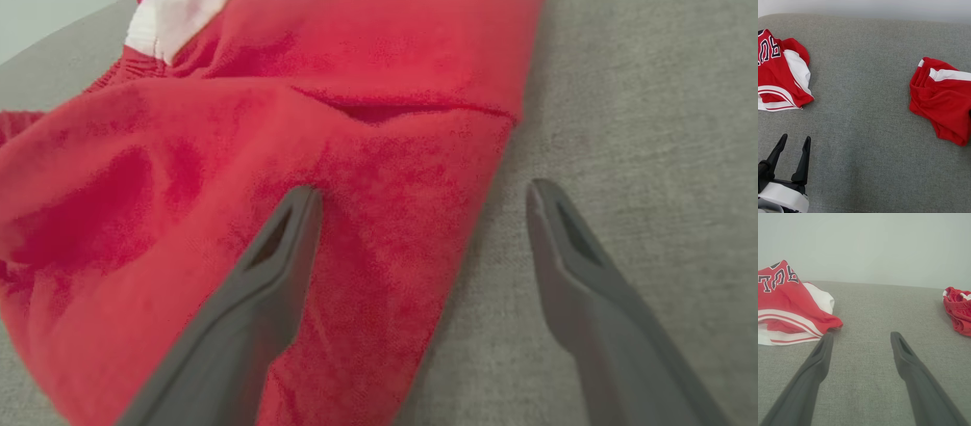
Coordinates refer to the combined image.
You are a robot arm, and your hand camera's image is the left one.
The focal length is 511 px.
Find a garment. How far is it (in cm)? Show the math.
Pixel: (334, 79)
Endpoints: (37, 383), (542, 8)
Size in pixels = √((542 − 37)² + (383 − 8)²) = 629 px
True size ≈ 15.5 cm
Depth = focal length × true size / size in pixels = 511 × 15.5 / 629 = 12.6 cm
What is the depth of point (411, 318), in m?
0.11
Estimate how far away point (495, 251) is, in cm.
11.9
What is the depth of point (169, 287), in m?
0.11
